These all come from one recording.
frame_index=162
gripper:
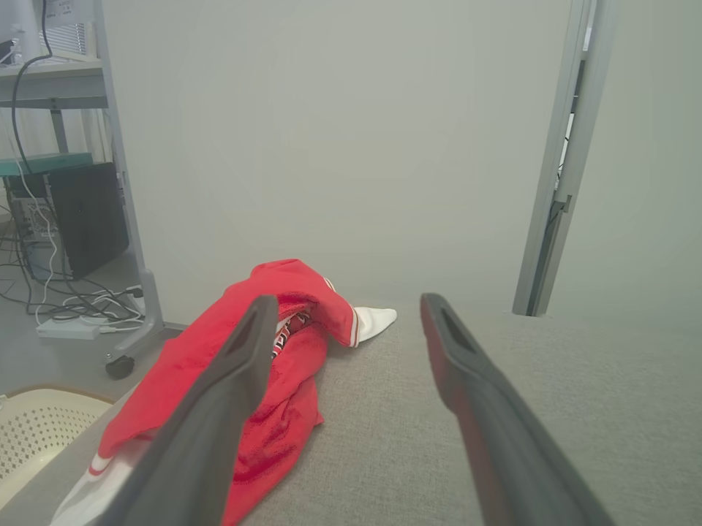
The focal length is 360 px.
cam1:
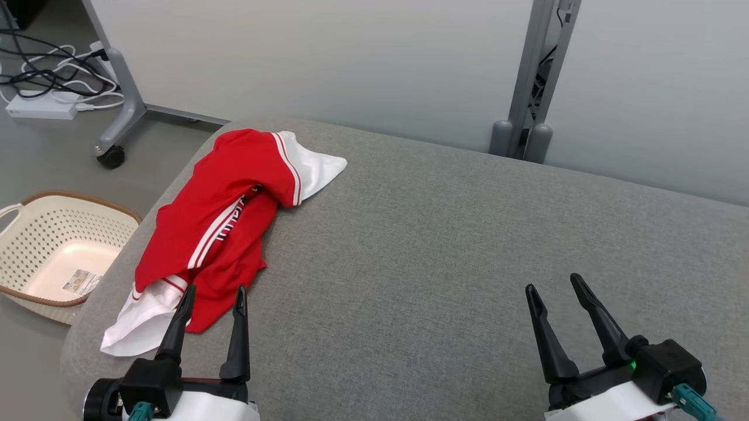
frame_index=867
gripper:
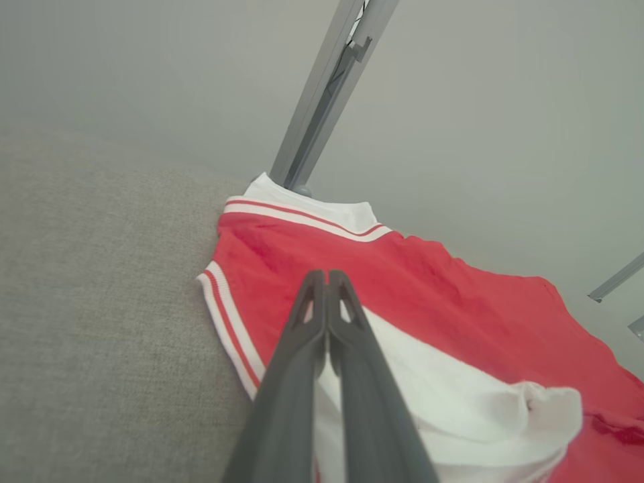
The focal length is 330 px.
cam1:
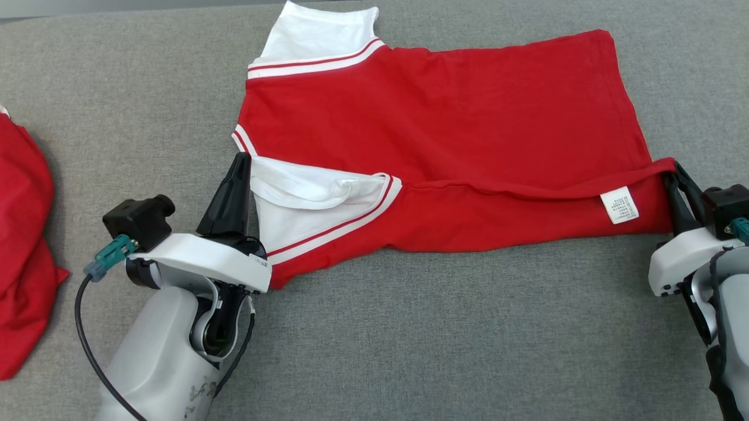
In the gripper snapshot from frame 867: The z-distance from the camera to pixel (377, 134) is 22.5 in.
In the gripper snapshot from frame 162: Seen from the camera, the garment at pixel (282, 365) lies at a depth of 11.2 in.
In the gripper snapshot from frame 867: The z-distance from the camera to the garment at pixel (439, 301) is 9.5 in.
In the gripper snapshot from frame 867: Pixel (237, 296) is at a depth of 6.8 in.
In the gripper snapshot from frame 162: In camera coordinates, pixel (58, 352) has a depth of 40.5 in.
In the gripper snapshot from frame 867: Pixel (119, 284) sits 6.2 in from the camera.
